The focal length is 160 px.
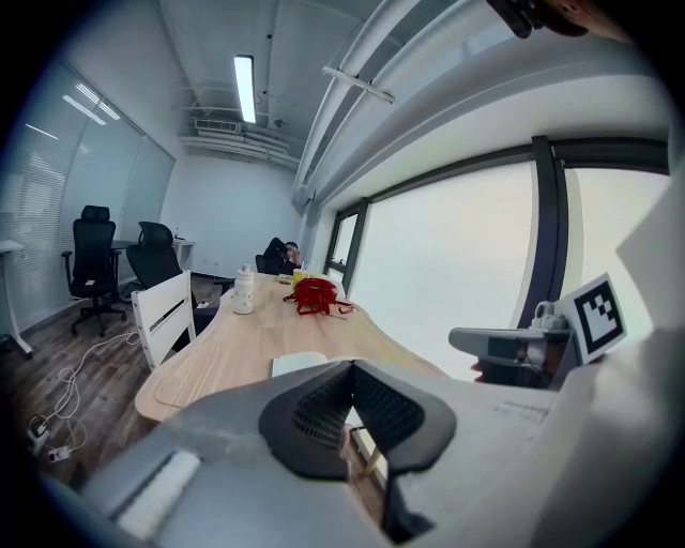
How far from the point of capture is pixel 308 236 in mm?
3069

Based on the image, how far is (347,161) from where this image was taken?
1444 mm

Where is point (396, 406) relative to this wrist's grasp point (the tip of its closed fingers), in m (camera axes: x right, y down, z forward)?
(0.015, 0.006, -0.049)

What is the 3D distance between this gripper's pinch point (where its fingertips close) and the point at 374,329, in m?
0.67

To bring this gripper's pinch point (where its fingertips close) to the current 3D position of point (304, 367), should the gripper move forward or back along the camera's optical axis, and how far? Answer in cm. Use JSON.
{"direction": "forward", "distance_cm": 23.3}

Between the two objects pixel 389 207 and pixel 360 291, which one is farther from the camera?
pixel 360 291

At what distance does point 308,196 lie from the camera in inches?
108.72

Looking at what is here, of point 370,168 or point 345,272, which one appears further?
point 345,272

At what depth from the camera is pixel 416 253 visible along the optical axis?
1.11 metres

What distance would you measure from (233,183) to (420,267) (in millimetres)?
3756

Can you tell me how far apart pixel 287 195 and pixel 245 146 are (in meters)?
1.32

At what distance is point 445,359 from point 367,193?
1.66 m

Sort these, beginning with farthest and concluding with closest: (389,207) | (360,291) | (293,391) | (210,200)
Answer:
(210,200)
(360,291)
(389,207)
(293,391)

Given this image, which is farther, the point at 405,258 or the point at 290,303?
the point at 405,258

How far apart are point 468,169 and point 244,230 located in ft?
11.86

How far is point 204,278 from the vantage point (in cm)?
275.8

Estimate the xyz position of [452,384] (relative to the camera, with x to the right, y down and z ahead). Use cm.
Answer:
(5.1, 5.2, 6.0)

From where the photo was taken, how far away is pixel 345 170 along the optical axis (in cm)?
164.7

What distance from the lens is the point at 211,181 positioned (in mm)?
2457

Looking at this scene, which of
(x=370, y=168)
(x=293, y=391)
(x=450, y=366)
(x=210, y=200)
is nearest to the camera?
(x=293, y=391)

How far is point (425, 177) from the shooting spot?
994 mm

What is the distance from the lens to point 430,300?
945mm

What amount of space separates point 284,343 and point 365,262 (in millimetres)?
1411

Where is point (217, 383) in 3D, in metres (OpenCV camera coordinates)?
(-0.260, 0.217, 0.240)

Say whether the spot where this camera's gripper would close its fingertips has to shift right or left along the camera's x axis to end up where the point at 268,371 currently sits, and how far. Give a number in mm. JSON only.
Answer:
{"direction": "left", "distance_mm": 190}

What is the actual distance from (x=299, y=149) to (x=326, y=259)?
2.40 metres

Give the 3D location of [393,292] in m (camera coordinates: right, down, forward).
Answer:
(0.386, 0.130, 1.287)
